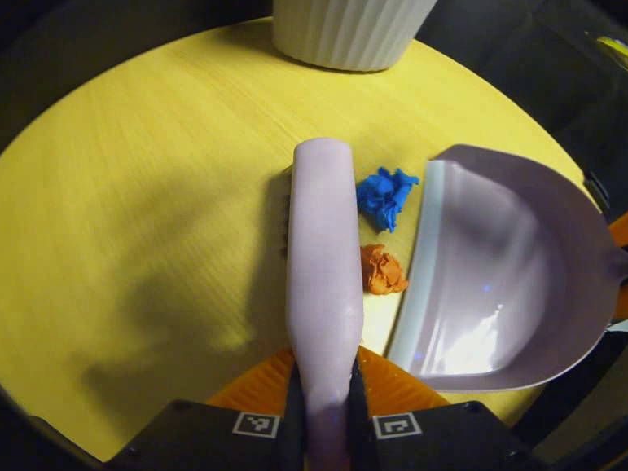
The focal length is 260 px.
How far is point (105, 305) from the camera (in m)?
0.129
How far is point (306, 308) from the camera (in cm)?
10.9
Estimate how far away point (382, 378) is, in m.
0.098
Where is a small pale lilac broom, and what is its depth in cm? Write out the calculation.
Position in the image: (323, 252)
Opposite edges: (287, 329), (362, 329)
Span in pixels = 362 - 287 = 75 px
Physical span ≈ 3.3 cm
Depth = focal length × physical span / span in pixels = 260 × 3.3 / 75 = 11.4 cm
